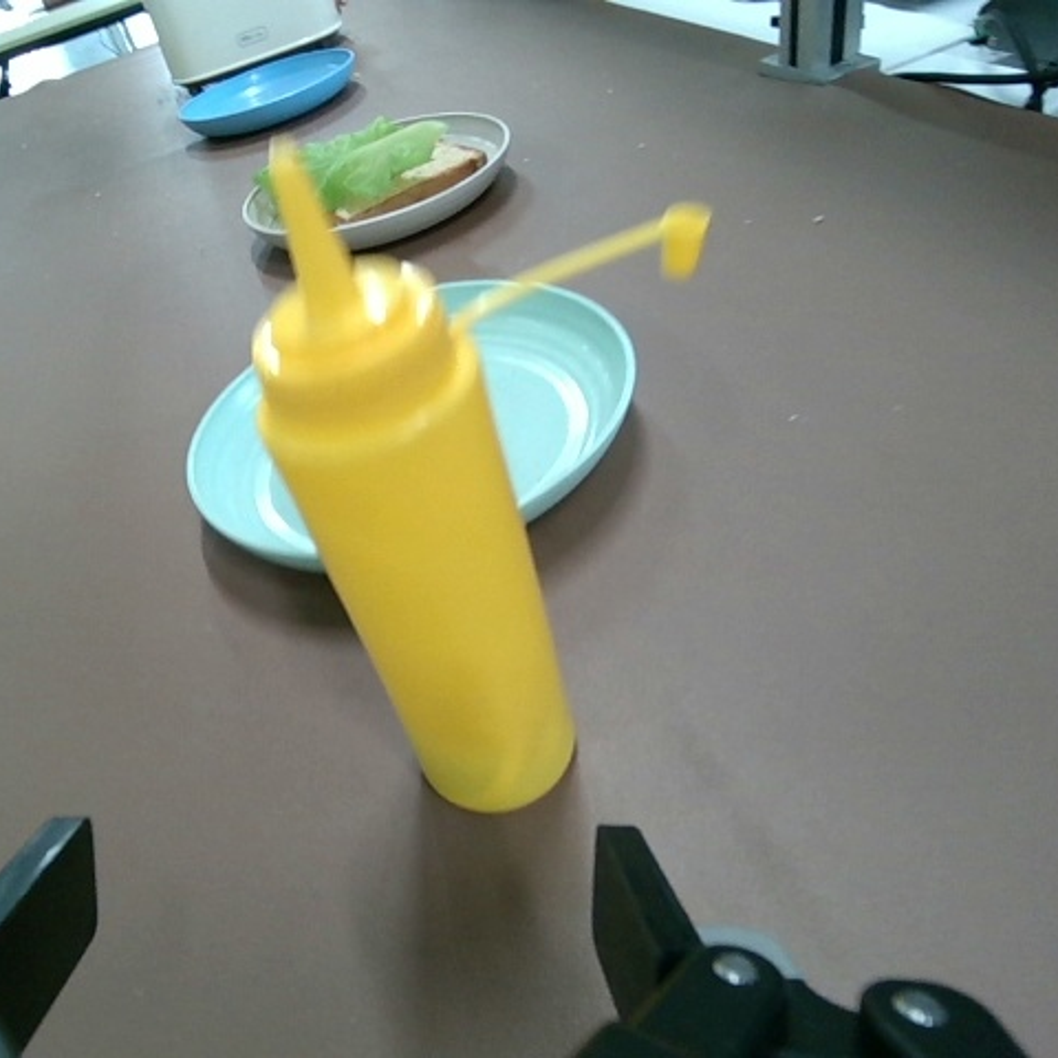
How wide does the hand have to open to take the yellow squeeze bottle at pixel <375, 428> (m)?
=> roughly 0.043 metres
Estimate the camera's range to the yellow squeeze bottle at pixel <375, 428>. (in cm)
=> roughly 15.5 centimetres
